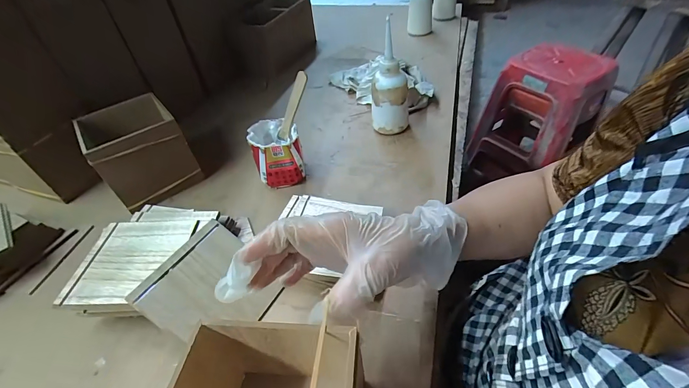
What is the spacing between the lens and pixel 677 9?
51.19 inches

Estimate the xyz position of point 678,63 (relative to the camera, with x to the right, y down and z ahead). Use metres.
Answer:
(0.205, -0.080, 0.196)

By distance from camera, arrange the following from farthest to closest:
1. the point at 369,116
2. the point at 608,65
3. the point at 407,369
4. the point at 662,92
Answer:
the point at 608,65
the point at 369,116
the point at 407,369
the point at 662,92

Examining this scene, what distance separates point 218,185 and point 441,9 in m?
0.787

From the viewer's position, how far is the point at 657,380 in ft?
0.413

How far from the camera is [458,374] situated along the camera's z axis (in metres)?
0.335

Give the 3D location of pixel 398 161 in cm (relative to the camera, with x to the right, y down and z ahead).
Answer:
(8.4, -5.0, 49.4)

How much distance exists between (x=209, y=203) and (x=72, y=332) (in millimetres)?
203

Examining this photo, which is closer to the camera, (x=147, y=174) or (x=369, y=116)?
(x=147, y=174)

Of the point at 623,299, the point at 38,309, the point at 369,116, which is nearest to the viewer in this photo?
the point at 623,299

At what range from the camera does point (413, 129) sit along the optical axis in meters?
0.546

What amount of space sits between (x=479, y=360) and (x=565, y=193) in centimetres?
17.9

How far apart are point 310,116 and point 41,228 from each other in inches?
16.76

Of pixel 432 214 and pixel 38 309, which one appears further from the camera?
pixel 38 309

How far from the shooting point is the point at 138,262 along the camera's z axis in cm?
33.6

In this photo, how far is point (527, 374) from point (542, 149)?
112.0cm

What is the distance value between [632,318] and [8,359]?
51.5cm

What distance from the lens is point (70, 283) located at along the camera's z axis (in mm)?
323

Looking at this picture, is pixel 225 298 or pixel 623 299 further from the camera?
pixel 225 298

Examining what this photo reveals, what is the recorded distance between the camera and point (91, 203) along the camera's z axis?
1.531 feet

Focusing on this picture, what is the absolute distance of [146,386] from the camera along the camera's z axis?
29.5 cm

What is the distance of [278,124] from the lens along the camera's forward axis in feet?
1.516

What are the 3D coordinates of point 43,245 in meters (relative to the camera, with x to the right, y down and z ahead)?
(-0.376, 0.065, 0.398)
